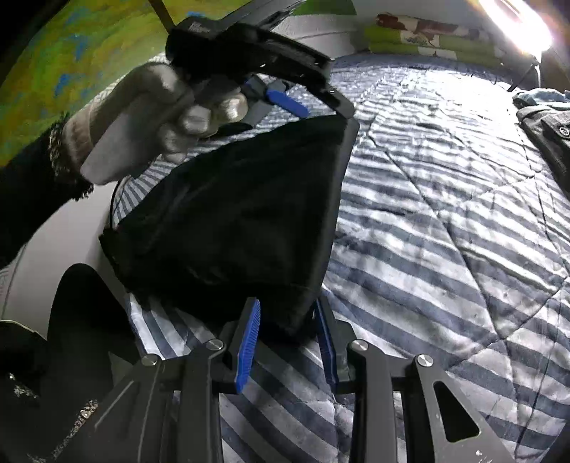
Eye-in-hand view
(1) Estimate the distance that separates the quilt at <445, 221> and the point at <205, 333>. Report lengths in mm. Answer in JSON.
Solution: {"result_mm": 191}
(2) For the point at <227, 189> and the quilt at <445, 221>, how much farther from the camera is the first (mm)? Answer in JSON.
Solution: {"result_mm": 101}
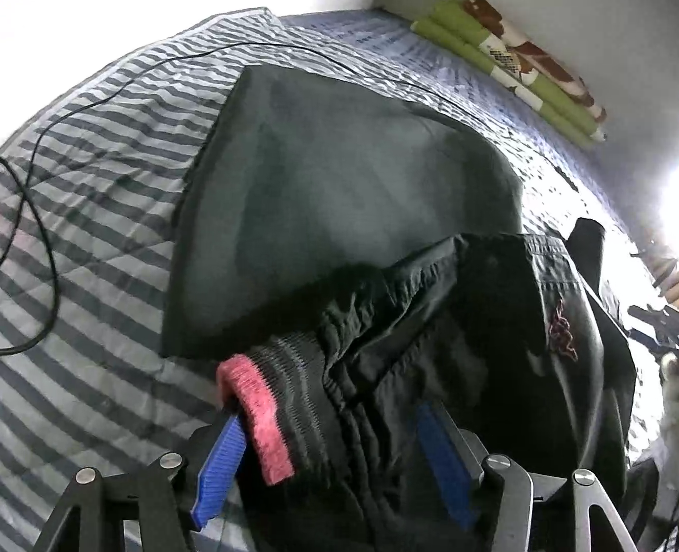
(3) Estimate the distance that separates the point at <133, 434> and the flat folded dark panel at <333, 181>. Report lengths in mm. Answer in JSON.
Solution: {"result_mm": 196}
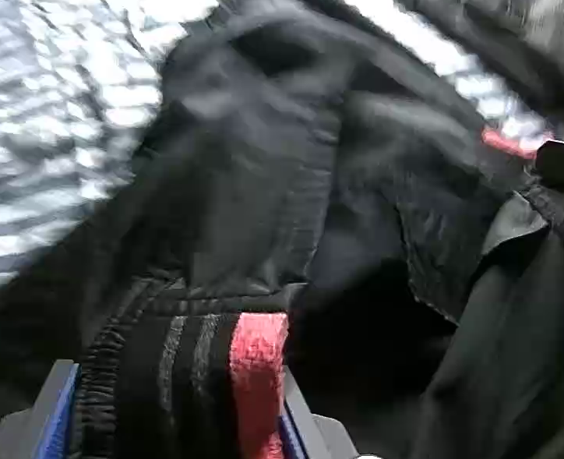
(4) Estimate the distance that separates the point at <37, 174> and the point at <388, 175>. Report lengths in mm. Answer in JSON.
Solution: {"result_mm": 180}
